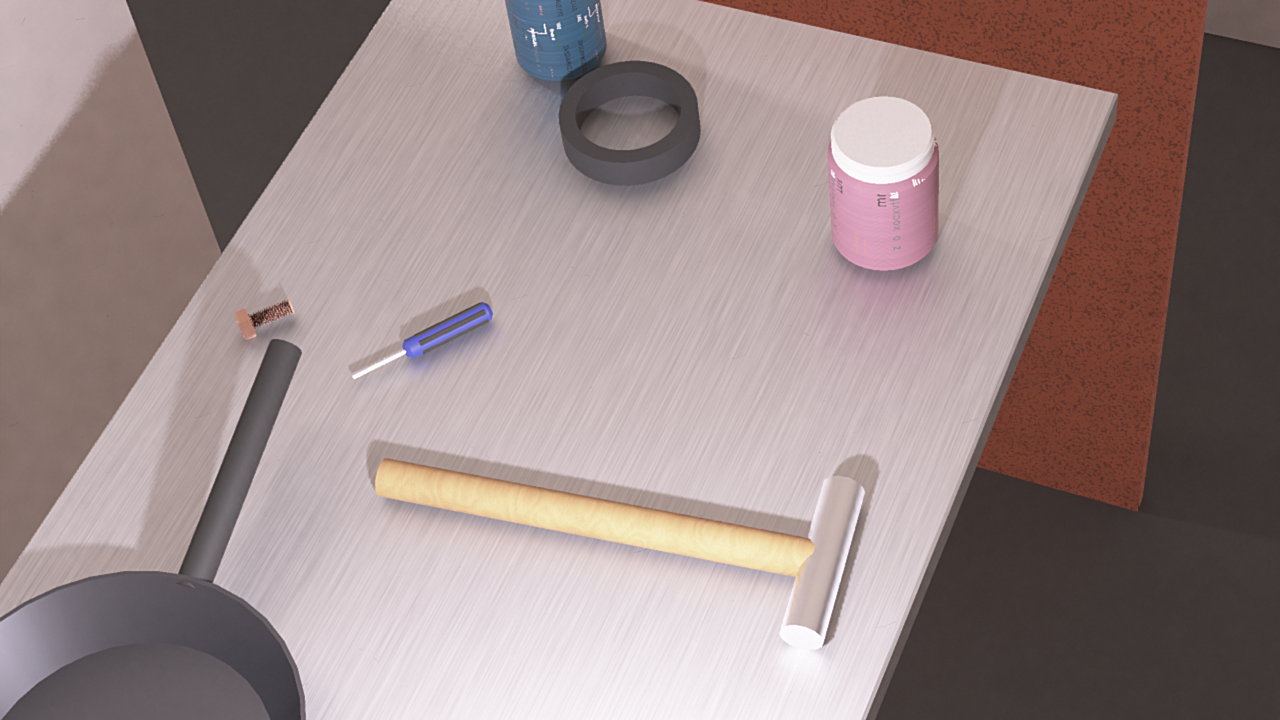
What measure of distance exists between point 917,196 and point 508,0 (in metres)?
0.346

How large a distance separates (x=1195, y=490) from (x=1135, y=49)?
2.251 feet

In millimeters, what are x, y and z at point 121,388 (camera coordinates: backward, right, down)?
(-2208, -501, 28)

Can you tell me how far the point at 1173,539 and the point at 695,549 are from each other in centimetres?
114.9

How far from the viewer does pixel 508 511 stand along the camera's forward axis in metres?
1.433

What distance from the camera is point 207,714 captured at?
4.535ft

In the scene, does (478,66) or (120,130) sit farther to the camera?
(120,130)

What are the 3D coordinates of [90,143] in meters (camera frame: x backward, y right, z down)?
(-2.051, -0.493, -0.194)

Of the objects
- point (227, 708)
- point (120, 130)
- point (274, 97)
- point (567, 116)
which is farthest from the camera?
point (274, 97)

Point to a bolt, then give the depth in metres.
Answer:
(261, 317), 1.557 metres

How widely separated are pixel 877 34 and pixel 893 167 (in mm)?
601

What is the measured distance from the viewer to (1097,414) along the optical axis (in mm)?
2341

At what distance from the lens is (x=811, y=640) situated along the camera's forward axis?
4.469 ft

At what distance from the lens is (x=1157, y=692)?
2312mm

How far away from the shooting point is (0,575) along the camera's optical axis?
2.096 meters

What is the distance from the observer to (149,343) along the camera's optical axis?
2.235 metres

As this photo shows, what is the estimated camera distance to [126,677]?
1404 mm

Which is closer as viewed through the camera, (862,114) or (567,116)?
(862,114)
